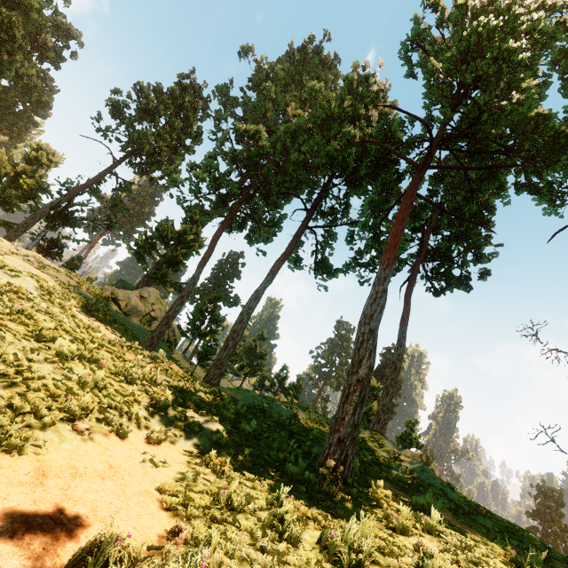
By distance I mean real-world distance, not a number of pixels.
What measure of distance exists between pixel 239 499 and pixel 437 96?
15.3 m

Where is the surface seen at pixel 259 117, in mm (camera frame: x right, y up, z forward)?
(-3228, 22009, 37562)

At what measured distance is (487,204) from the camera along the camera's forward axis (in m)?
24.5

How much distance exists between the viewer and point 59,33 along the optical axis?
1993 inches

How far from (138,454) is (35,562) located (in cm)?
340

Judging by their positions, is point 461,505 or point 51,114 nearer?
point 461,505

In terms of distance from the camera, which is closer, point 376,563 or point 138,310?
point 376,563

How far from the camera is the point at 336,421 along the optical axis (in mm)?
8484

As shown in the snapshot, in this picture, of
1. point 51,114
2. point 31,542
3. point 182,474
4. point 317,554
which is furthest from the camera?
point 51,114

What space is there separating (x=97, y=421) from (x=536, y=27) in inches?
752

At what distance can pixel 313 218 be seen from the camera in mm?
27812

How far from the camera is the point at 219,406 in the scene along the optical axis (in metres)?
10.6

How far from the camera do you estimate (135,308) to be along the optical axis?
2264cm

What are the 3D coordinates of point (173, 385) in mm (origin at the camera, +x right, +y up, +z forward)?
(-3921, -3606, 10078)

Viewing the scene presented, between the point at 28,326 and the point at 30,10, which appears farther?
the point at 30,10

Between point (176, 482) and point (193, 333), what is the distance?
27.9 metres

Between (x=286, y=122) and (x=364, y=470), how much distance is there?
2723 cm

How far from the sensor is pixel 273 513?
4730 millimetres

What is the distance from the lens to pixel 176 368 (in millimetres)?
12867

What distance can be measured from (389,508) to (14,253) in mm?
22529

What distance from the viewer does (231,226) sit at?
22.4 metres

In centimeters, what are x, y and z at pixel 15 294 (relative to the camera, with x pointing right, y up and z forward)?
(-877, -33, 928)

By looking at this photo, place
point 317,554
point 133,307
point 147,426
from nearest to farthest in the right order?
1. point 317,554
2. point 147,426
3. point 133,307
